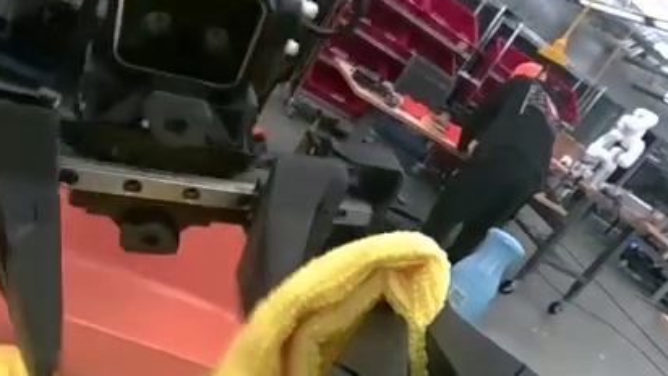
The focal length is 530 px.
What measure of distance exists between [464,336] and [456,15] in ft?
14.410

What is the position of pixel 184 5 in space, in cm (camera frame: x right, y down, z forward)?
(-5.0, -6.1, 18.4)

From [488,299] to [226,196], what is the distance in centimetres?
43.8

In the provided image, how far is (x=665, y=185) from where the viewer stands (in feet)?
14.595

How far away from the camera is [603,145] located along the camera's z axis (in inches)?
129.04

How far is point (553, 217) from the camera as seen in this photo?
11.128 ft

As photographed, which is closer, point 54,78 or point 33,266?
point 33,266

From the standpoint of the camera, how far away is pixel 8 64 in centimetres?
227.8

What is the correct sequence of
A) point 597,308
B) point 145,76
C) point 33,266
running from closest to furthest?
point 33,266 < point 145,76 < point 597,308

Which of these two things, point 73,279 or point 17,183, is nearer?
point 17,183

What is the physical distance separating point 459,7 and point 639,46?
1887mm

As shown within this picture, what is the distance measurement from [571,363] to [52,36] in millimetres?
3186

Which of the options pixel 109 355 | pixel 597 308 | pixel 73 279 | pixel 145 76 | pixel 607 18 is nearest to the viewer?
pixel 145 76

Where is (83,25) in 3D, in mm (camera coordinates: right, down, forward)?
(-1037, -671, 2292)

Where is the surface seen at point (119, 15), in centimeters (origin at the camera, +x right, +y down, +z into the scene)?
(-7.1, -5.7, 18.3)

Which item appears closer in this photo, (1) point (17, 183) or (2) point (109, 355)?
(1) point (17, 183)

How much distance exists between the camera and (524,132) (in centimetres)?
248.3

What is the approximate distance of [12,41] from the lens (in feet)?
7.396

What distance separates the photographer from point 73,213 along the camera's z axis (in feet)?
1.631

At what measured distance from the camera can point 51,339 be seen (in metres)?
0.127

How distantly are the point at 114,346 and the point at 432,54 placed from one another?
4.122 metres

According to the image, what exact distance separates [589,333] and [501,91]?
2.051m

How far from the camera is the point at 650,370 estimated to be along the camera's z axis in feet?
11.883
